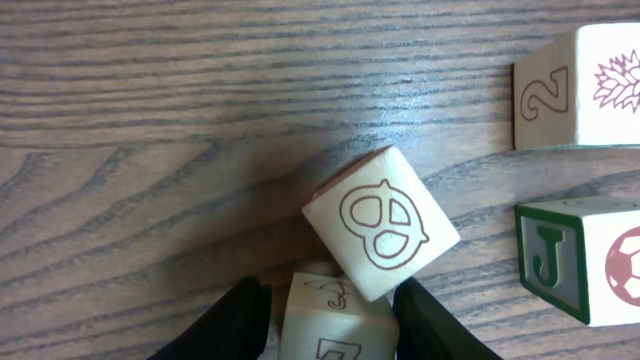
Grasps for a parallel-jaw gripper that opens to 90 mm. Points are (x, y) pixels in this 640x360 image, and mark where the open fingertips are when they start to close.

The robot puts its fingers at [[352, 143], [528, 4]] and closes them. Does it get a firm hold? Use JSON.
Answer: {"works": false, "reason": "finger_hits_object"}

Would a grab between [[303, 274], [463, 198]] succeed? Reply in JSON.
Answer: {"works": true}

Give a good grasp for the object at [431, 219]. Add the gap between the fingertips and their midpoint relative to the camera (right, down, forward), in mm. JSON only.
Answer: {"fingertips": [[302, 260], [436, 165]], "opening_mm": 53, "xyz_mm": [15, 10, 104]}

